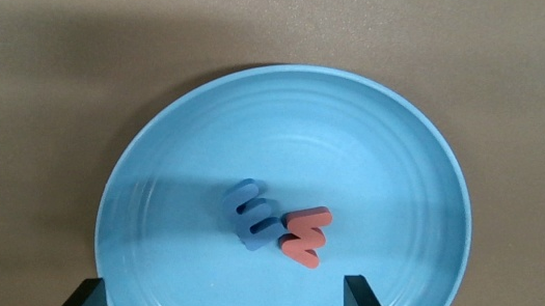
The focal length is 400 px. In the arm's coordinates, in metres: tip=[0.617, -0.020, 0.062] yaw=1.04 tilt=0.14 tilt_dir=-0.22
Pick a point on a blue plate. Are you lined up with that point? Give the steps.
Blue plate: at (178, 300)
Spot straight below the gripper: (226, 220)
Offset right in the image ≈ -0.030 m
Offset up in the image ≈ -0.050 m
Image right, in the arm's axes = (cos(yaw), sin(yaw)) = (cos(1.04), sin(1.04)) = (0.506, 0.862)
Image up, in the arm's axes = (-sin(yaw), cos(yaw)) = (-0.862, 0.506)
Move = offset right × image right + offset up × image up = -0.030 × (0.506, 0.862) + (-0.050) × (-0.862, 0.506) = (0.028, -0.051) m
Goal = tip + move = (0.617, -0.020) + (0.028, -0.051) = (0.645, -0.071) m
Length of the move = √(0.028² + (-0.051)²) = 0.058 m
Lined up (within 0.02 m)? 0.058 ≥ 0.02, so no
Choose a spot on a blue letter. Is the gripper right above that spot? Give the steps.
Blue letter: at (253, 214)
Spot straight below the gripper: (226, 220)
Offset right in the image ≈ 0.015 m
Offset up in the image ≈ 0.003 m
Image right, in the arm's axes = (cos(yaw), sin(yaw)) = (cos(1.04), sin(1.04)) = (0.506, 0.862)
Image up, in the arm's axes = (-sin(yaw), cos(yaw)) = (-0.862, 0.506)
Move = offset right × image right + offset up × image up = 0.015 × (0.506, 0.862) + 0.003 × (-0.862, 0.506) = (0.005, 0.014) m
Goal = tip + move = (0.617, -0.020) + (0.005, 0.014) = (0.622, -0.006) m
Length of the move = √(0.005² + 0.014²) = 0.015 m
Lined up (within 0.02 m)? 0.015 < 0.02, so yes
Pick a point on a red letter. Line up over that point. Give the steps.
Red letter: at (305, 234)
Spot straight below the gripper: (226, 220)
Offset right in the image ≈ 0.043 m
Offset up in the image ≈ -0.011 m
Image right, in the arm's axes = (cos(yaw), sin(yaw)) = (cos(1.04), sin(1.04)) = (0.506, 0.862)
Image up, in the arm's axes = (-sin(yaw), cos(yaw)) = (-0.862, 0.506)
Move = offset right × image right + offset up × image up = 0.043 × (0.506, 0.862) + (-0.011) × (-0.862, 0.506) = (0.031, 0.031) m
Goal = tip + move = (0.617, -0.020) + (0.031, 0.031) = (0.648, 0.011) m
Length of the move = √(0.031² + 0.031²) = 0.044 m
Already lined up (within 0.02 m)? 0.044 ≥ 0.02, so no
